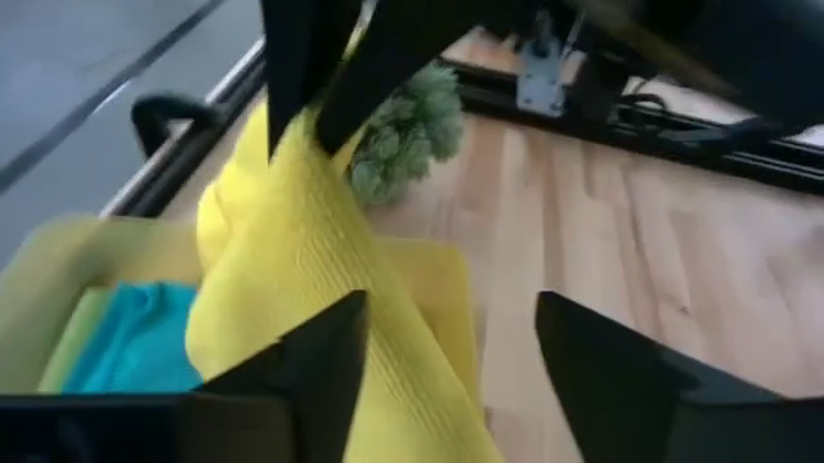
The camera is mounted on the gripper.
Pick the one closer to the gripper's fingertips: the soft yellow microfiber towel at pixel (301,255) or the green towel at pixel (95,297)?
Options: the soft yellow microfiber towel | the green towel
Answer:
the soft yellow microfiber towel
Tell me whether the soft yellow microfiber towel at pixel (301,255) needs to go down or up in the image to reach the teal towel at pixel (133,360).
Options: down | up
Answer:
down
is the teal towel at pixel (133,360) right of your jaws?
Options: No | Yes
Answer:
No
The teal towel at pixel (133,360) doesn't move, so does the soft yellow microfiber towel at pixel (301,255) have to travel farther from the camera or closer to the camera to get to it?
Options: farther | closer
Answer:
farther
